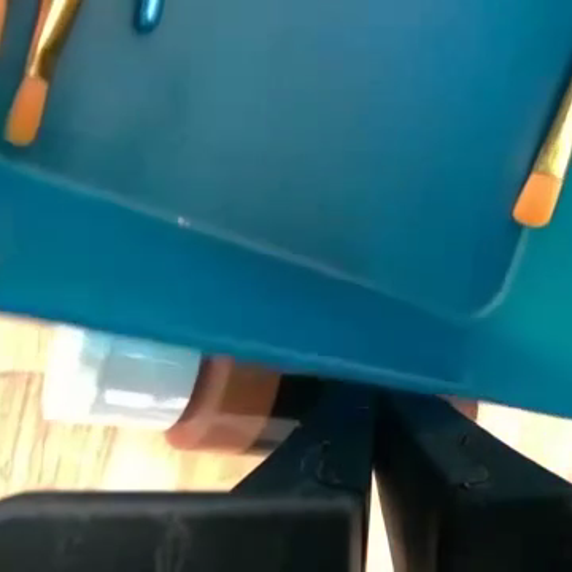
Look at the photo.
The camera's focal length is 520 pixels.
How far does the TCP still need to travel forward to reach the level of the brush @ (x=542, y=189) in cm? Answer in a sentence. Looking down the gripper's axis, the fingertips are behind the brush @ (x=542, y=189) by 5.0 cm.
quick one: wrist camera frame, up or down for the fingers to point at the brush @ (x=542, y=189)
Answer in a sentence. To point right at the brush @ (x=542, y=189), the image-frame shift for the gripper is up.
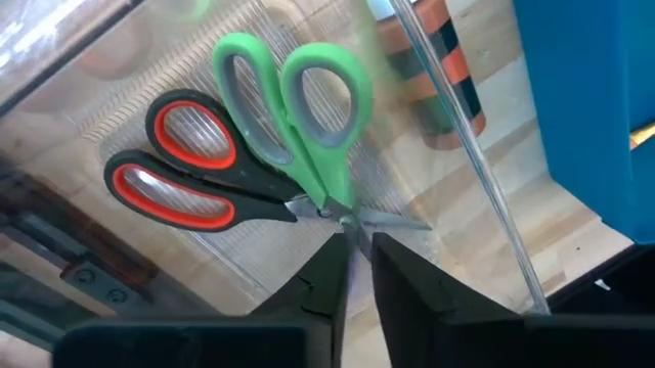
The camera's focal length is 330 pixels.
How far does the TCP still need to travel forward to reach the level of the red scissors @ (x=221, y=190) in cm? Answer in a sentence. Looking down the gripper's axis, the fingertips are behind the red scissors @ (x=221, y=190) by 7.2 cm.
